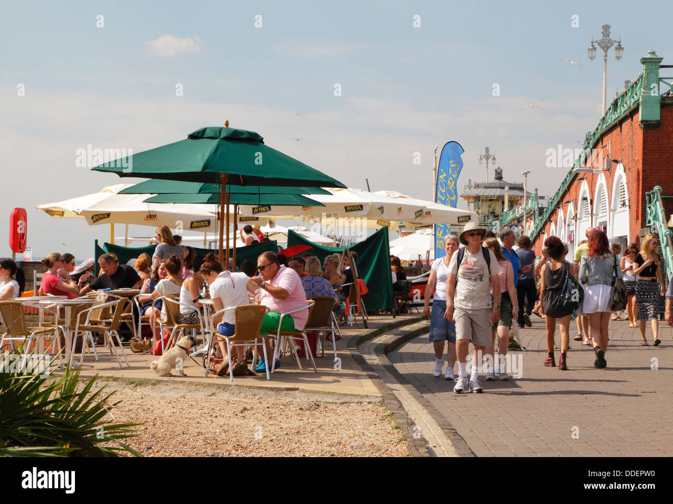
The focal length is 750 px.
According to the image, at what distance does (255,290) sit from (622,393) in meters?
4.55

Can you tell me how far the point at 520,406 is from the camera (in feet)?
25.4

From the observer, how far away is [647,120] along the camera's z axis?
2313cm

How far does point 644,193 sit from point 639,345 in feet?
37.3

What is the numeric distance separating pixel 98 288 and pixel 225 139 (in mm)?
4072

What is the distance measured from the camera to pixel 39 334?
31.0 ft

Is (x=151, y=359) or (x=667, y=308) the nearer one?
(x=151, y=359)

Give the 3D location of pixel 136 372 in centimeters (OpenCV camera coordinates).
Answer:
(-240, 145, 902)

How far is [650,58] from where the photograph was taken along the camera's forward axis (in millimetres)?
22446

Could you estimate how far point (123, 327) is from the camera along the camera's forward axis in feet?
43.2

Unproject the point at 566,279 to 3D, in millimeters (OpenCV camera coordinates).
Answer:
(3206, 380, 10477)

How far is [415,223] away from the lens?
20089 mm

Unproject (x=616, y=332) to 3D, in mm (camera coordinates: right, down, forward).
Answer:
(5908, 1708, 15814)

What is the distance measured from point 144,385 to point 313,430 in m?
2.79

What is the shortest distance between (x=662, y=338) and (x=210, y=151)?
10351mm

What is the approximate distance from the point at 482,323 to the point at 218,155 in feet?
12.2

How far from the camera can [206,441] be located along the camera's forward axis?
19.3ft

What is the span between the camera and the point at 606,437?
20.6ft

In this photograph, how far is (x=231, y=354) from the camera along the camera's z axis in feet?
30.0
